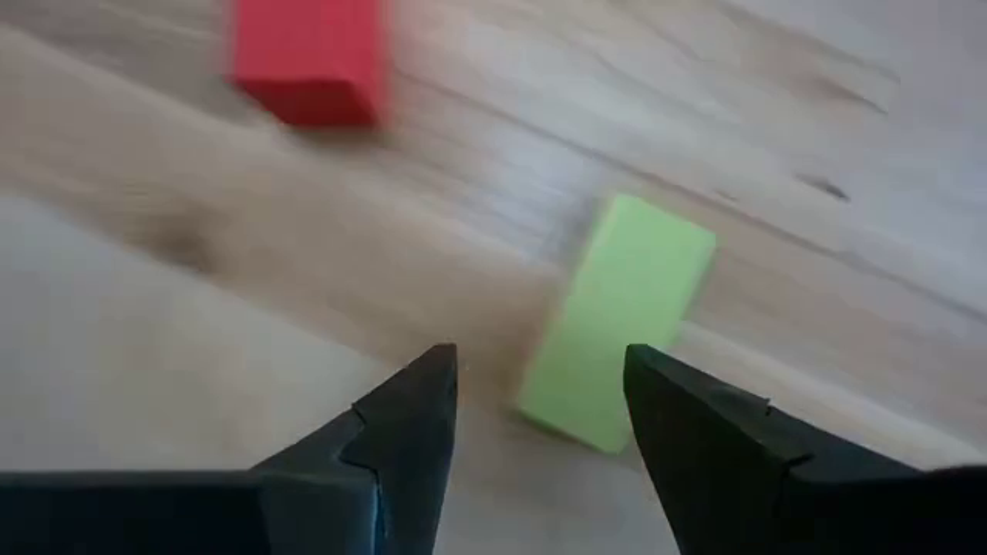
[request] Which of the red painted wooden block near column 309, row 56 or the lime-green painted wooden bar block near column 616, row 315 could be slid right, as the camera sees it, without getting any closer to the other?
[reply] the lime-green painted wooden bar block
[request] Measuring each object's horizontal distance from the right edge of the image, which is closer, the red painted wooden block near column 309, row 56 or the lime-green painted wooden bar block near column 616, row 315?
[reply] the lime-green painted wooden bar block
[request] Going from the bottom of the image toward the top, which do you get to later: the lime-green painted wooden bar block near column 616, row 315 or the red painted wooden block near column 309, row 56?
[reply] the red painted wooden block
